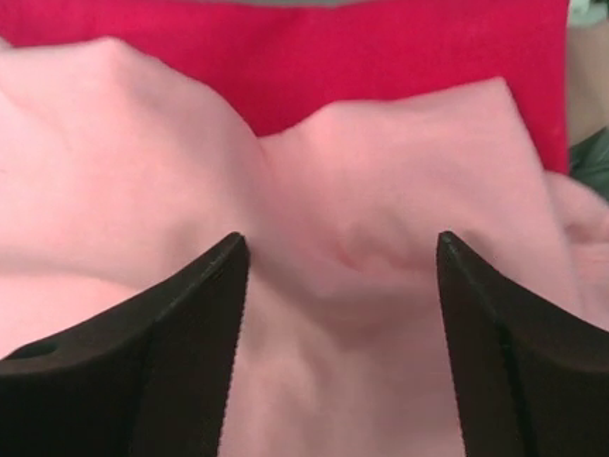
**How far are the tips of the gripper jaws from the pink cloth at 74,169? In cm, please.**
Close to 8.7 cm.

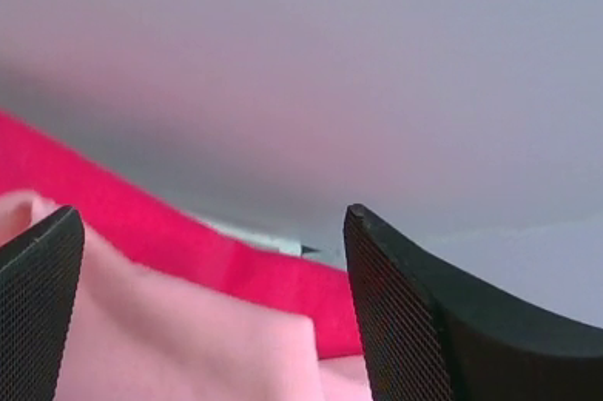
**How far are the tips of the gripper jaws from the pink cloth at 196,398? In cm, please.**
Close to 5.5 cm.

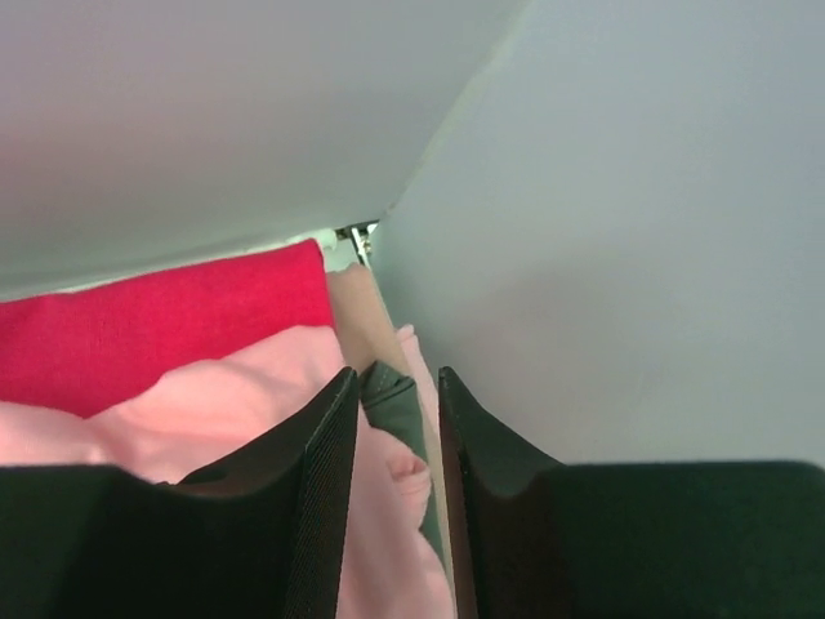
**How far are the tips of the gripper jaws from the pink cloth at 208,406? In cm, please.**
Close to 6.3 cm.

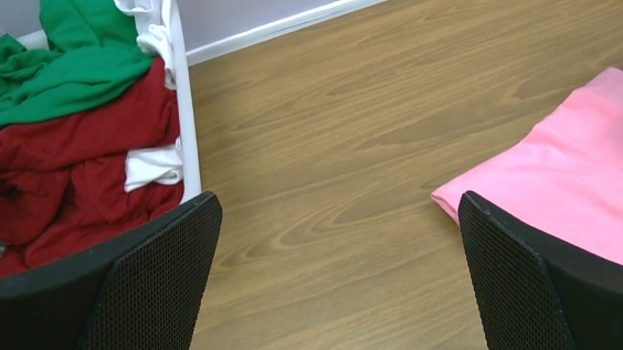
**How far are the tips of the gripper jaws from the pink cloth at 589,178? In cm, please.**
Close to 33.7 cm.

